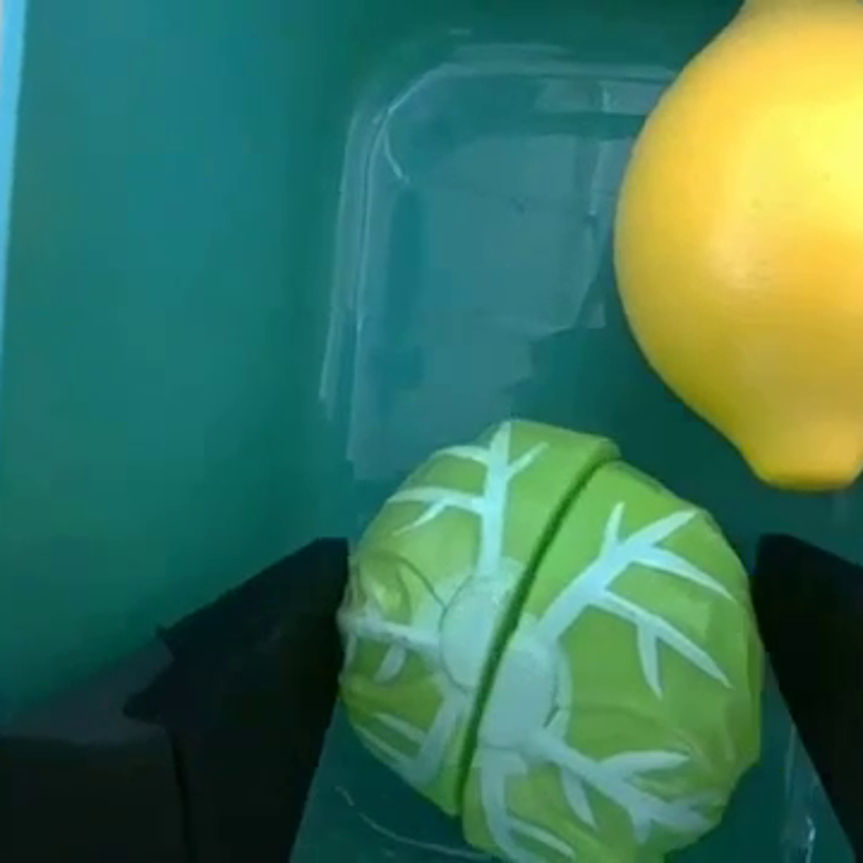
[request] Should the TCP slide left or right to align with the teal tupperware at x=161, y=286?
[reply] left
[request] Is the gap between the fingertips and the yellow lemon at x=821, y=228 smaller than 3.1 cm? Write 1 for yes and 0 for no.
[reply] 0
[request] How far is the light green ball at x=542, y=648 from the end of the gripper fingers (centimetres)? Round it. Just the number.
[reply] 3
